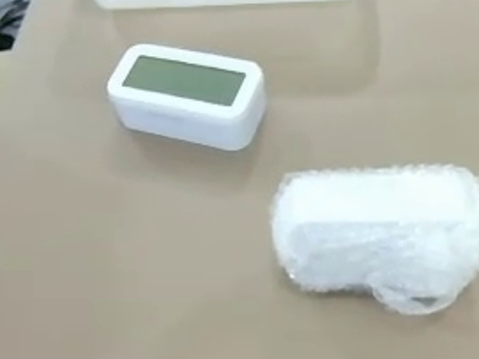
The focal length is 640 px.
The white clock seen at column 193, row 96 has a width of 8.3 cm.
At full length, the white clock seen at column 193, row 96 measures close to 14.3 cm.
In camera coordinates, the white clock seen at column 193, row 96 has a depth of 55.0 cm.
